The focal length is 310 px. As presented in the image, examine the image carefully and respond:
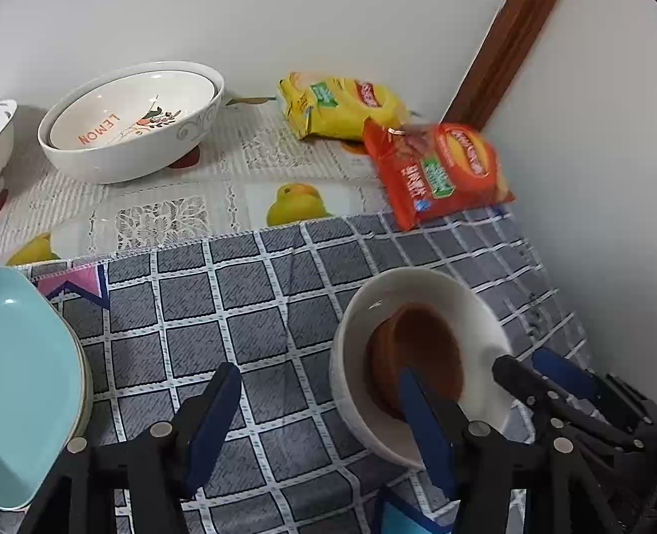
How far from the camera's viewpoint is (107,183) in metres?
0.218

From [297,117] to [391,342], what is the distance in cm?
27.1

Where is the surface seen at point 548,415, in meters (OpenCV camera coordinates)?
(0.108, 0.069, 0.108)

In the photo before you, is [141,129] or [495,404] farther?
[141,129]

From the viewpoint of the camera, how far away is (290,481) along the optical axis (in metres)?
0.147

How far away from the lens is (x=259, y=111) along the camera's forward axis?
1.165 ft

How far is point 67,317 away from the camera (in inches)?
6.33

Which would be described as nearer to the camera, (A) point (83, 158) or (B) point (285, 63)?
(A) point (83, 158)

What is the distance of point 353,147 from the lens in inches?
13.99

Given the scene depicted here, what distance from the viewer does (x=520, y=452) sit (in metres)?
0.061

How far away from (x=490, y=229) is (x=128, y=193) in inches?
15.42

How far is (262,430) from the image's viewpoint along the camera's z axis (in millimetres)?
165

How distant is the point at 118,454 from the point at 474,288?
288mm

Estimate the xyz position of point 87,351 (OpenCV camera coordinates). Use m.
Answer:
(-0.161, 0.053, 0.154)

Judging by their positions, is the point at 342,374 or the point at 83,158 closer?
the point at 342,374

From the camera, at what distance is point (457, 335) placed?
0.641 feet

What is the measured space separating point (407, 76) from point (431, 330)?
1.464 feet

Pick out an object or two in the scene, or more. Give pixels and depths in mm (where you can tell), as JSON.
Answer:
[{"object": "small dish", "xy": [418, 358], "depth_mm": 177}, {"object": "shallow dish", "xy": [0, 383]}]
